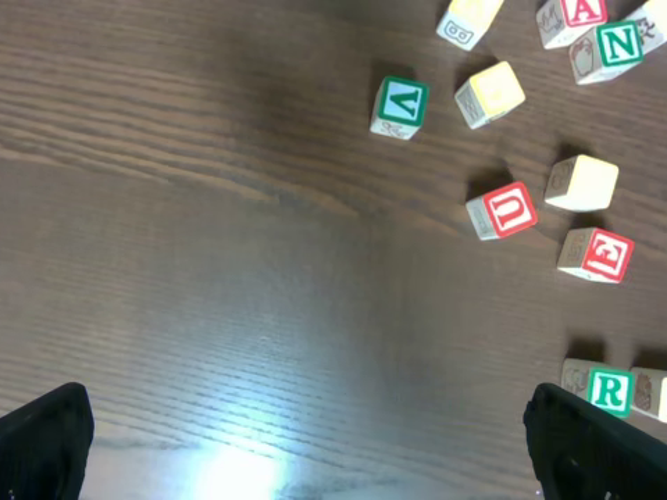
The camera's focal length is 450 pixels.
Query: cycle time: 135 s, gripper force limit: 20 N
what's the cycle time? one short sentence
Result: The cycle time is 135 s.
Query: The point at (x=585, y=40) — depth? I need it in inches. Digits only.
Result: 12.8
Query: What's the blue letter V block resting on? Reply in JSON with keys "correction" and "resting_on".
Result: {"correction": "the V block is green, not blue", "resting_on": "dark wood-grain surface"}
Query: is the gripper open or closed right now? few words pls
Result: Open, fingers wide apart
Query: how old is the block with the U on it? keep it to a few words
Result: Can't tell from a photo
